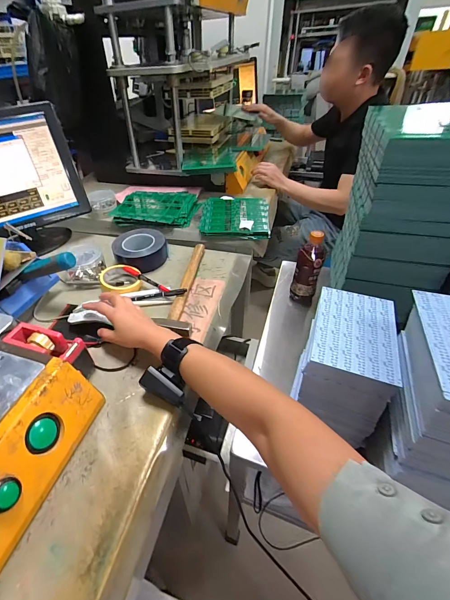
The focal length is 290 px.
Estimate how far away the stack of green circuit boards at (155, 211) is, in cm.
97.4
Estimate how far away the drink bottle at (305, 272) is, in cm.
72.1
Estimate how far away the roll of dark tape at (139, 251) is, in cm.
74.8
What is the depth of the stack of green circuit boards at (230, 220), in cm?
90.4
